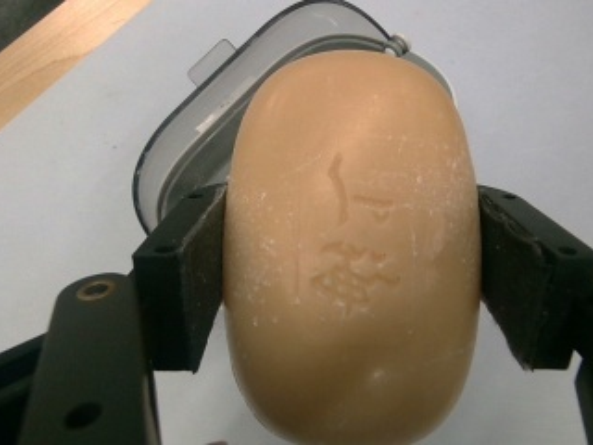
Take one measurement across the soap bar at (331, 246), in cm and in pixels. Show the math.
Physical size ≈ 5.3 cm
Opposite edges: (225, 246), (479, 246)
Apparent size = 479 - 225 = 254 px
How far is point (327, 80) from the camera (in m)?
0.08
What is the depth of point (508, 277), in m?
0.08
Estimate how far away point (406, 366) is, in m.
0.07
